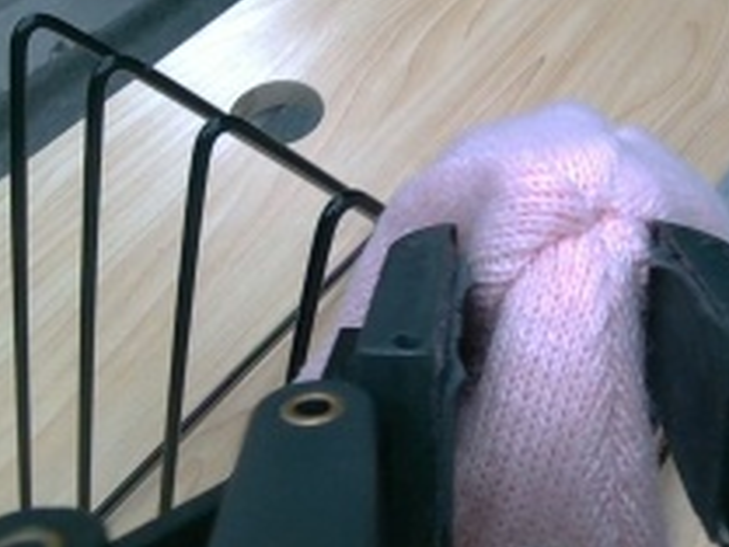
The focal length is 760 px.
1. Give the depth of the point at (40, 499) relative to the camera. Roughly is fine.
~12 in.
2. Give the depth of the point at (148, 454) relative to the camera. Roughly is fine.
~12 in.
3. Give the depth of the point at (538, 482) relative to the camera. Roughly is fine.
~3 in.
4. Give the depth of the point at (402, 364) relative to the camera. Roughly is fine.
~3 in.
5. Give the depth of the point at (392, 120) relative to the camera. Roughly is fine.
~15 in.
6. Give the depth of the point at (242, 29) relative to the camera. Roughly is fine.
~18 in.
